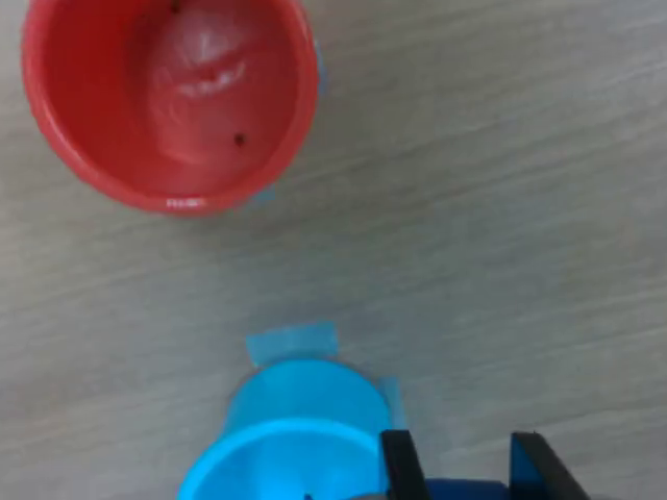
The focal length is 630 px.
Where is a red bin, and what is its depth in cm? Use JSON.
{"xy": [177, 104], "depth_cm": 27.5}
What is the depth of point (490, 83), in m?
0.279
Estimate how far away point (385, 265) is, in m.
0.301
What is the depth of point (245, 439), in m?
0.241
